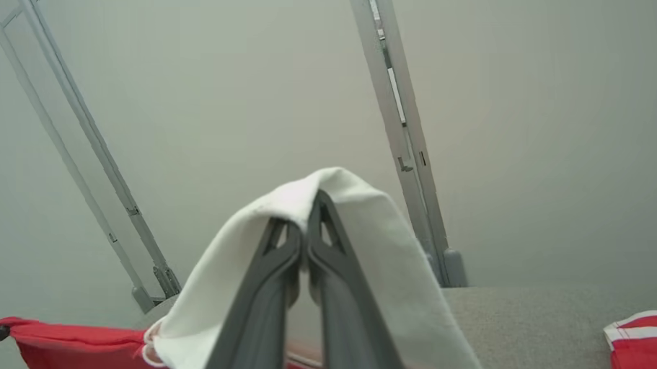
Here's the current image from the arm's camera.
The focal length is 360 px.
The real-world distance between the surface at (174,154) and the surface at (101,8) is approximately 45.9 cm.
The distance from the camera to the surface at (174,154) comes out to 104.6 cm.
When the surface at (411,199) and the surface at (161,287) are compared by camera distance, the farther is the surface at (161,287).
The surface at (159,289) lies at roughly 131.1 cm from the camera.
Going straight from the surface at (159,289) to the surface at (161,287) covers 1.3 cm.
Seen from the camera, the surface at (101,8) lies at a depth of 91.6 cm.
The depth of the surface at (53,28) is 100.6 cm.
